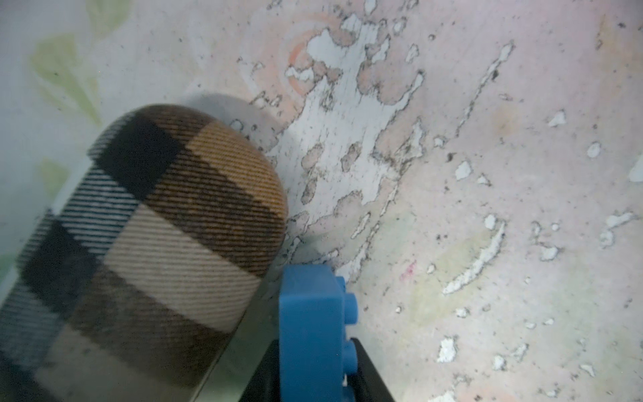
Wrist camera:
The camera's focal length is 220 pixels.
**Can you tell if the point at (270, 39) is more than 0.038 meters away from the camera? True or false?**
true

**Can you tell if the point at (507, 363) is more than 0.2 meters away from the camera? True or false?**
false

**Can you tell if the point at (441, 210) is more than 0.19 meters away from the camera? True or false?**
false

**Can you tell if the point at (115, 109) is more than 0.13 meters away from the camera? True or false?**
false

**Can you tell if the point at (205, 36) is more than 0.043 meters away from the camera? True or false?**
true

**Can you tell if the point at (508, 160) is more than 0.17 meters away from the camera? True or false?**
false

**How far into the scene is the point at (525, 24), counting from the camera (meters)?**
0.093 meters

